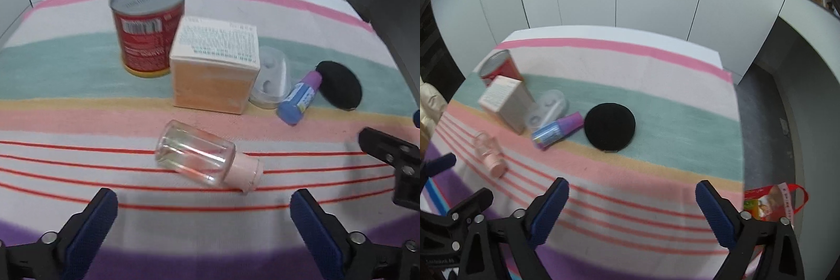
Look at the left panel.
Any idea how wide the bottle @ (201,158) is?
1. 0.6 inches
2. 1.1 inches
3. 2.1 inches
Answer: 2. 1.1 inches
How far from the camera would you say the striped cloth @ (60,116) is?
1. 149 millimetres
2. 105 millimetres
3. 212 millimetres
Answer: 1. 149 millimetres
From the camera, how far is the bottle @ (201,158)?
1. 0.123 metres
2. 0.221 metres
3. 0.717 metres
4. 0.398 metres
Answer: 1. 0.123 metres
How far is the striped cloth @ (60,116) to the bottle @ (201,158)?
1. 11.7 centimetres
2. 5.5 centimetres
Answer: 1. 11.7 centimetres
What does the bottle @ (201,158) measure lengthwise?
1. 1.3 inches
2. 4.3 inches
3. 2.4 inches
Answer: 3. 2.4 inches
